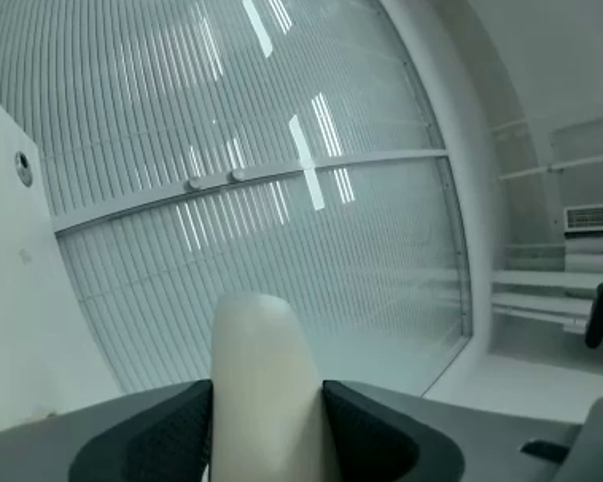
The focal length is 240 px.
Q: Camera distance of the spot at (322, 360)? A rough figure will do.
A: 70 centimeters
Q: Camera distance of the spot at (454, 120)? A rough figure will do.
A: 132 centimeters
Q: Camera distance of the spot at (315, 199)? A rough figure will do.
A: 74 centimeters
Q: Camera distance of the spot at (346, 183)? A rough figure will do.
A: 82 centimeters
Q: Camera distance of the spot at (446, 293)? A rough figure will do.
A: 115 centimeters
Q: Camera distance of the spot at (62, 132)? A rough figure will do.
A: 38 centimeters
